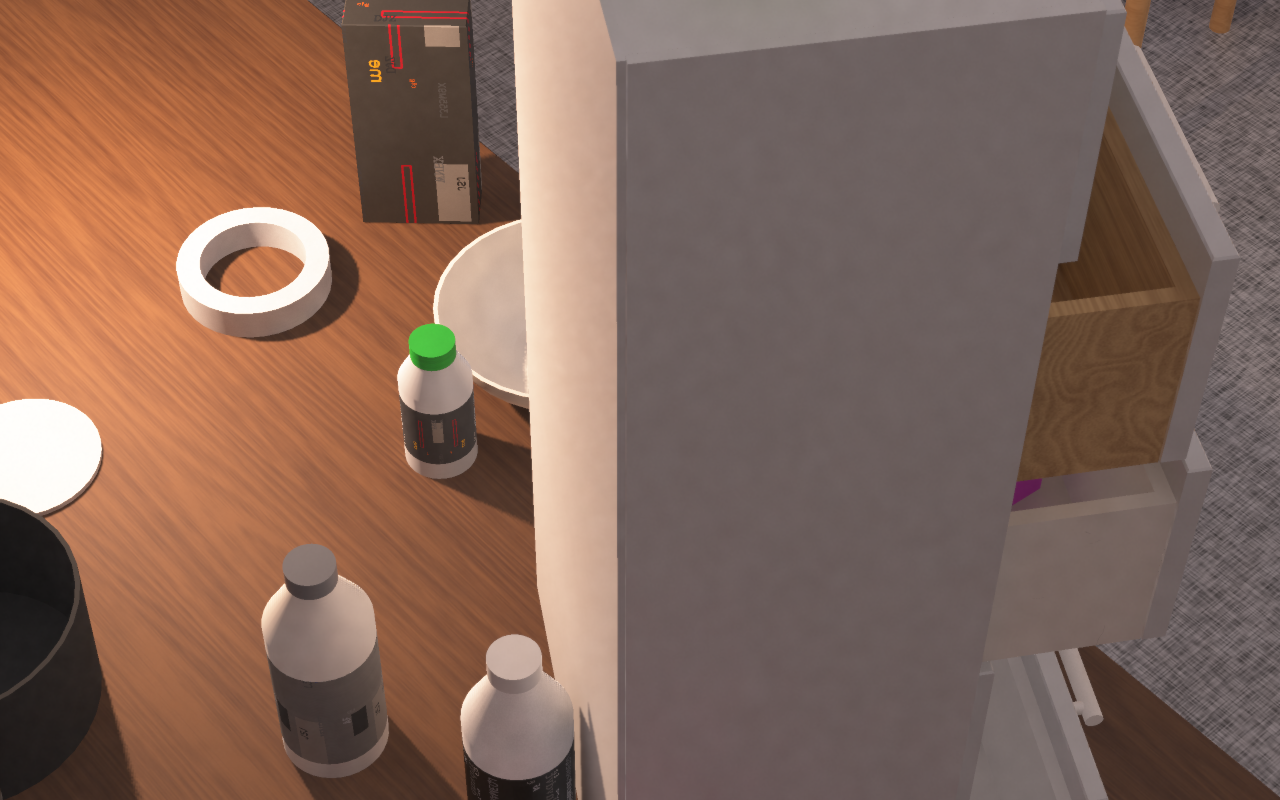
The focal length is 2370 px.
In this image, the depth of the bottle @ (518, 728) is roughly 1.3 meters.
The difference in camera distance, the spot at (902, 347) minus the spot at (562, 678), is -0.5 meters.
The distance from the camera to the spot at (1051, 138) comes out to 0.9 meters.
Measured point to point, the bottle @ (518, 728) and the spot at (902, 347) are 0.4 meters apart.
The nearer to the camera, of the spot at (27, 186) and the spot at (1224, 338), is the spot at (27, 186).
